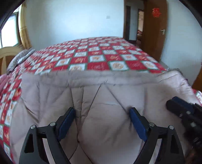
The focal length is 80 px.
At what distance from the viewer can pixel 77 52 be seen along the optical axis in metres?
0.491

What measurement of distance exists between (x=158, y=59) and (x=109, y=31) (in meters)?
1.495

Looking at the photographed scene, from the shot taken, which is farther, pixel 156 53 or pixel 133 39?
pixel 133 39

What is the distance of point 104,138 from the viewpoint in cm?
9.1

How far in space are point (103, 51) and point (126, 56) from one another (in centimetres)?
16.1

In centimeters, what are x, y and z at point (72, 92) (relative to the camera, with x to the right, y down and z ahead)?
(-6.1, 1.2, 15.4)

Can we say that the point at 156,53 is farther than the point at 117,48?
Yes

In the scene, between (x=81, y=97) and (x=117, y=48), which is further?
(x=117, y=48)

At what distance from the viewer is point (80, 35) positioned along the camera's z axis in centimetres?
159.7

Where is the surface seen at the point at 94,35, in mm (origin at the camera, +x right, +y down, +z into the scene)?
(-191, -1305, 1664)

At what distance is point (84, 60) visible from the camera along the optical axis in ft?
1.275

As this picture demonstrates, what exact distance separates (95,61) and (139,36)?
3.981m

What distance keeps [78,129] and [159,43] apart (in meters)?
2.296

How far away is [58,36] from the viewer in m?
1.438

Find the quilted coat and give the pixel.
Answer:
(107, 113)

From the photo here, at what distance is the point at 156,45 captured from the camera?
1522 mm

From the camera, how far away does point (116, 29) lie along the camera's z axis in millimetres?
1612

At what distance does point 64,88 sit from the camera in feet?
0.530
